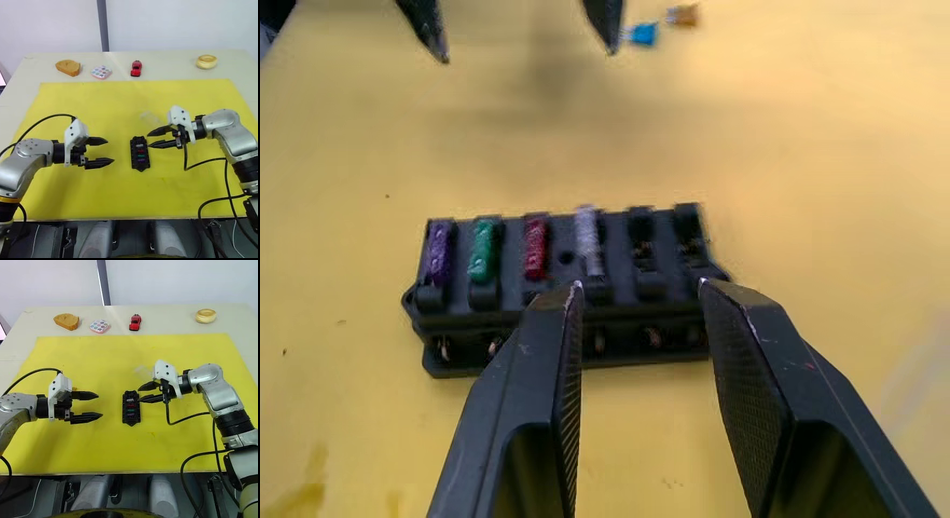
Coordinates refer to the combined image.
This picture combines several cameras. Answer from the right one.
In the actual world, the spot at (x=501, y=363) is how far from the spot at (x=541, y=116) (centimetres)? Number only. 16.0
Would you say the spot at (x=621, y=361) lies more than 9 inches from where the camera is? No.
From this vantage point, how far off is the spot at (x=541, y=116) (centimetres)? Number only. 20.3
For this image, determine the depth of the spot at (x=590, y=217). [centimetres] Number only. 14.3
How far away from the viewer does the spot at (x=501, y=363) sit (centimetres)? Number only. 6.8
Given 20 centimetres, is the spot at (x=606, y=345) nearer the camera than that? Yes.
